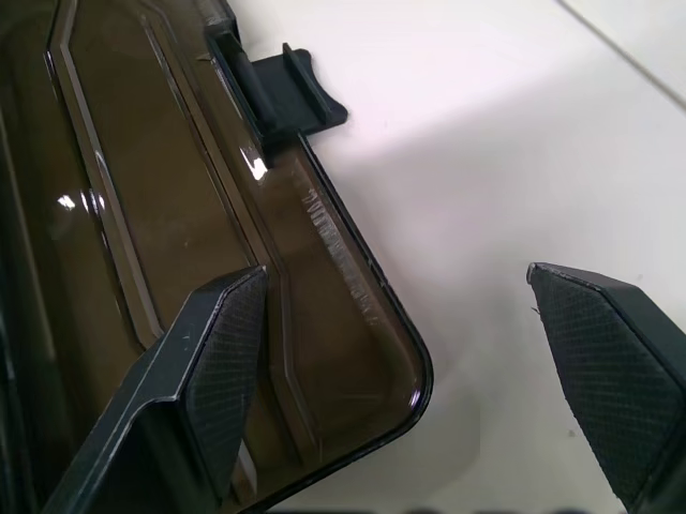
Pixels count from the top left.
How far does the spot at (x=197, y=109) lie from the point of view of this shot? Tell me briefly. Looks like 123 millimetres.
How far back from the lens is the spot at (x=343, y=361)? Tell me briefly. Looks like 95 millimetres.
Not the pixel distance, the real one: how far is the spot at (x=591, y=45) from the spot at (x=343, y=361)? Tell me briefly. Somewhere around 152 millimetres.
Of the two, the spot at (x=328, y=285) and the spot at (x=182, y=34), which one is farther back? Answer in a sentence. The spot at (x=182, y=34) is farther.
